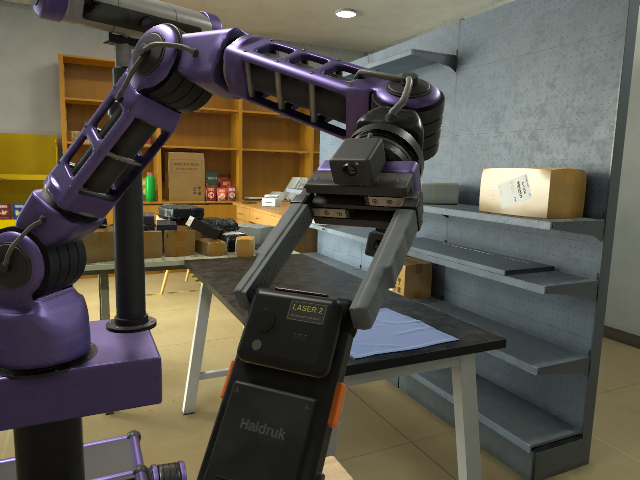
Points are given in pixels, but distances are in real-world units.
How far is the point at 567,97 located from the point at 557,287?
2.570ft

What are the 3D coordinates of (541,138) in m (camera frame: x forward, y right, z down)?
(2.124, 0.950, -0.435)

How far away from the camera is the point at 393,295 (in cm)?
176.6

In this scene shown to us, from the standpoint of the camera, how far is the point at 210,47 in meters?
0.59

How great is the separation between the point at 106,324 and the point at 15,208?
4661 mm

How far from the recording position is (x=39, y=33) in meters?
4.93

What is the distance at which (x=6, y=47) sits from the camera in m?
4.83

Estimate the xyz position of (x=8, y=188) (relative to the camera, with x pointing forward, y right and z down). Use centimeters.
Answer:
(498.5, -313.4, -51.8)

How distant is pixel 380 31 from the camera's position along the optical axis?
550.2cm

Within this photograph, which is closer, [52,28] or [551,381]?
[551,381]

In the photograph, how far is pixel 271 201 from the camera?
4856 mm

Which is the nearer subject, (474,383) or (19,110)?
(474,383)

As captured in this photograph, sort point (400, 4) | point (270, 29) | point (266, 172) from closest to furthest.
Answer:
point (400, 4), point (270, 29), point (266, 172)

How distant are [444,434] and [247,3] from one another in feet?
13.56

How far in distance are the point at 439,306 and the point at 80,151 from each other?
427.7 centimetres

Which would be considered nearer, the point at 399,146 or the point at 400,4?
the point at 399,146

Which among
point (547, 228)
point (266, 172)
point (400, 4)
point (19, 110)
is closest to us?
point (547, 228)

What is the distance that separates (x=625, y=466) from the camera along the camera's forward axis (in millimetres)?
2037

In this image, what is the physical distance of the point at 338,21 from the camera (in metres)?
5.17

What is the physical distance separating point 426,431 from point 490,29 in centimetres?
191.2

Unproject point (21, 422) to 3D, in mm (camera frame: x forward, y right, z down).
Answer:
(714, -430, 263)

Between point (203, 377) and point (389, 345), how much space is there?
4.631ft

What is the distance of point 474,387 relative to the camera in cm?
134.6
